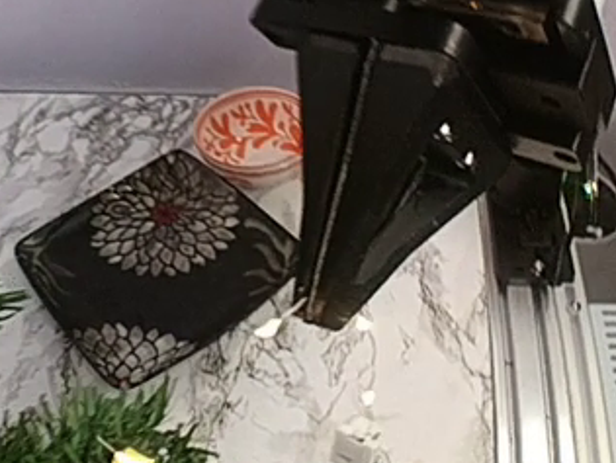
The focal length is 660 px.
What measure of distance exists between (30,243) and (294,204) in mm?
241

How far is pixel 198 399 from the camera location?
47.4 centimetres

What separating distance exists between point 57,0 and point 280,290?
473mm

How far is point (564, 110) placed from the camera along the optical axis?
0.556 ft

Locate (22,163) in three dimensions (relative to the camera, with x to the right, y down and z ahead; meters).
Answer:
(-0.301, -0.069, 0.649)

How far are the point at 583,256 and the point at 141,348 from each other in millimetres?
384

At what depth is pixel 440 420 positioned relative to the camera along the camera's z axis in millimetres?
460

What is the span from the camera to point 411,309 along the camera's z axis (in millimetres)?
526

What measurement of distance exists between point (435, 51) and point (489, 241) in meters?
0.439

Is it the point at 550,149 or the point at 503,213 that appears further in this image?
the point at 503,213

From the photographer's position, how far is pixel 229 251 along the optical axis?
1.812 ft

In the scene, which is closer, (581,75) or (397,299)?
(581,75)

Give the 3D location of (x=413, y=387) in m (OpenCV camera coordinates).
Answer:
(0.079, 0.116, 0.479)

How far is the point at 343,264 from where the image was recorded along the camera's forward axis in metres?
0.177

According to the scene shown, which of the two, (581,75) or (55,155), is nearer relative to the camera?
(581,75)

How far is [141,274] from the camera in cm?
54.1

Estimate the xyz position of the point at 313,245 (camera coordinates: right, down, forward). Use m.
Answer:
(0.002, 0.004, 0.179)

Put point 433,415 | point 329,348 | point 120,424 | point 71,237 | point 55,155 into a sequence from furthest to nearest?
point 55,155 → point 71,237 → point 329,348 → point 433,415 → point 120,424

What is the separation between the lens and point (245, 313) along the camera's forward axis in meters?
0.516

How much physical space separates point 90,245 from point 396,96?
1.484ft

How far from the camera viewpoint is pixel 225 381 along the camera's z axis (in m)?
0.484

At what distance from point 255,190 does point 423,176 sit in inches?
16.57

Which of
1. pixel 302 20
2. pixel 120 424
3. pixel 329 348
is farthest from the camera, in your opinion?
pixel 329 348
